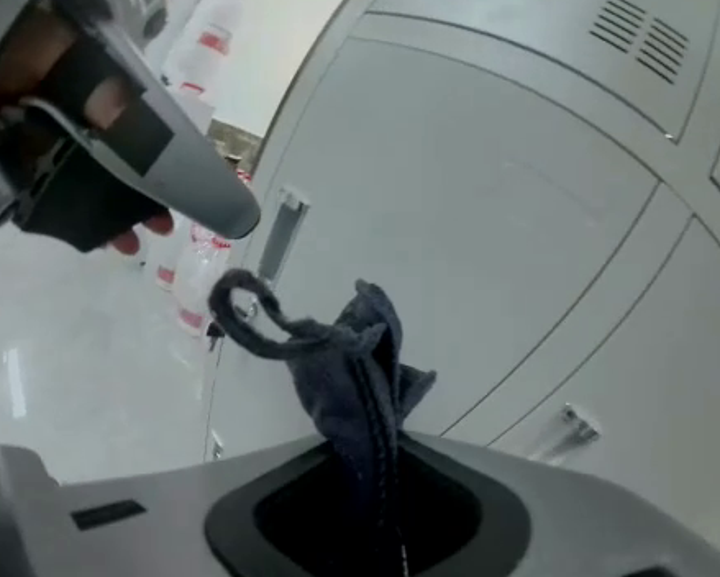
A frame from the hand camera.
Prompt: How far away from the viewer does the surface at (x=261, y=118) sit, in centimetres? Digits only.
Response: 128

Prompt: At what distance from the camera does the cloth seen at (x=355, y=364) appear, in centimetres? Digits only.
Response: 9

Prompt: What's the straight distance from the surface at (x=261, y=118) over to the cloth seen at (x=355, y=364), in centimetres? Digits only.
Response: 169

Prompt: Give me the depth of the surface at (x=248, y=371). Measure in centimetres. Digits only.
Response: 29

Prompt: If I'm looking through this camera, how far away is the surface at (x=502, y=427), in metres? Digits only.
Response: 0.15

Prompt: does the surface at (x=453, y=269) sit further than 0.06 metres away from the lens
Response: Yes.

